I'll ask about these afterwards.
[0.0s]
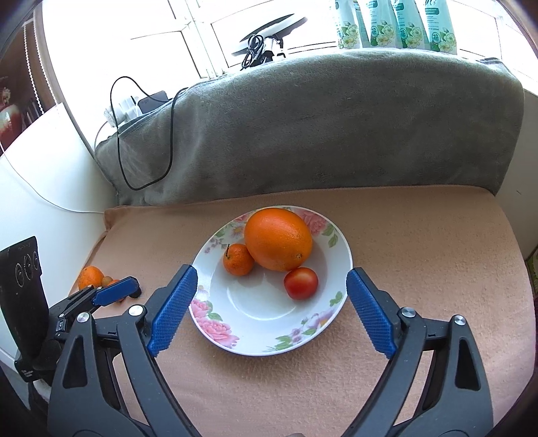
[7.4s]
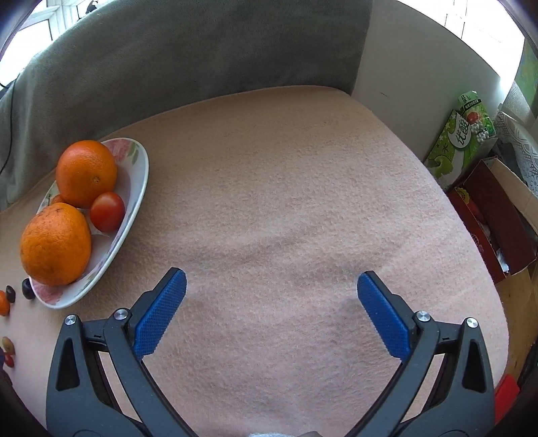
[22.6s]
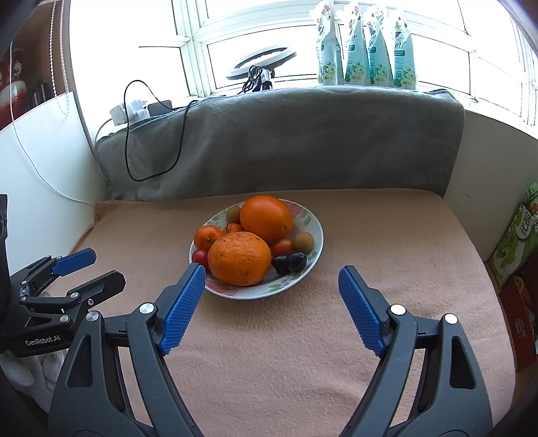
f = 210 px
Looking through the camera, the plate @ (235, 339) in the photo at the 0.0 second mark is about 6.4in away.
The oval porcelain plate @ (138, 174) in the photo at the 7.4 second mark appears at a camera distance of 5.9in.
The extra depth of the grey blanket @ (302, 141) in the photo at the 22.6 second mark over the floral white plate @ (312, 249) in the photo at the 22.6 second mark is 2.5in.
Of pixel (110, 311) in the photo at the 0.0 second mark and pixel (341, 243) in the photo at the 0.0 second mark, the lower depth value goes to pixel (341, 243) in the photo at the 0.0 second mark.
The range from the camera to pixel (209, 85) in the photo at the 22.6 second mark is 37.6in.
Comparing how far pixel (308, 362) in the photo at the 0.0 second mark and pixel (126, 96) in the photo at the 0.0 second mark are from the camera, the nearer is pixel (308, 362) in the photo at the 0.0 second mark.
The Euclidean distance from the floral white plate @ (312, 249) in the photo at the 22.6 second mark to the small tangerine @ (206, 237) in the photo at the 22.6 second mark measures 5.2in.
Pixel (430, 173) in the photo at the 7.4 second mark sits 6.6in from the camera.
